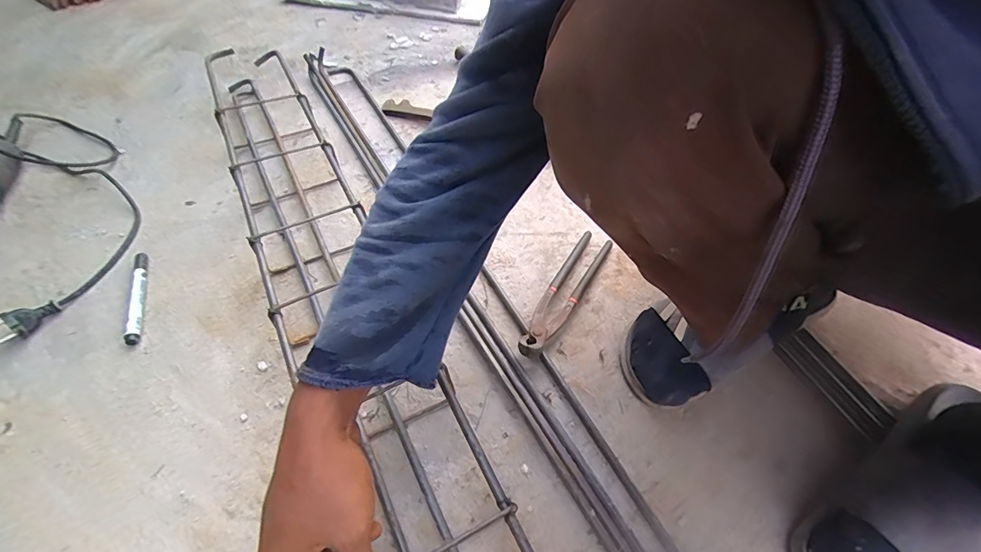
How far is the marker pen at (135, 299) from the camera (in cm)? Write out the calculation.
Opposite edges: (142, 252), (131, 346)
Physical size across the line of sight ~ 12.2 cm
Apparent size = sqrt((142 - 131)**2 + (346 - 252)**2) = 95 px
Focal length ~ 440 px
Distance = focal length * physical size / apparent size = 440 * 12.2 / 95 = 56.5 cm
